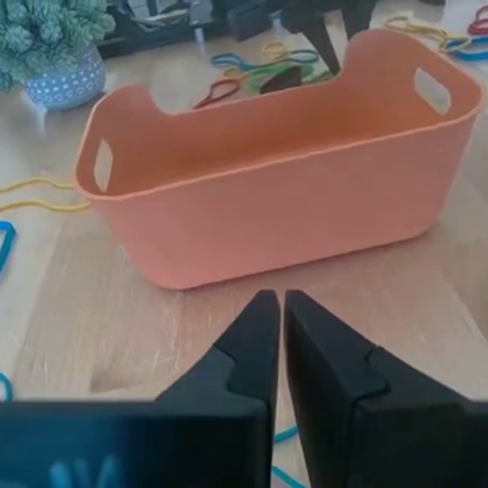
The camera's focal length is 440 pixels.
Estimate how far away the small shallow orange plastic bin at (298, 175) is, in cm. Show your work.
Physical size ≈ 18.0 cm
Opposite edges: (93, 202), (476, 114)
Size in pixels = √((476 - 93)² + (202 - 114)²) = 393 px
Distance from the camera = focal length × physical size / size in pixels = 440 × 18.0 / 393 = 20.2 cm
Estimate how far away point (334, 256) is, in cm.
25.8
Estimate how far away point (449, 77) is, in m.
0.24
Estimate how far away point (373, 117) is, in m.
0.33
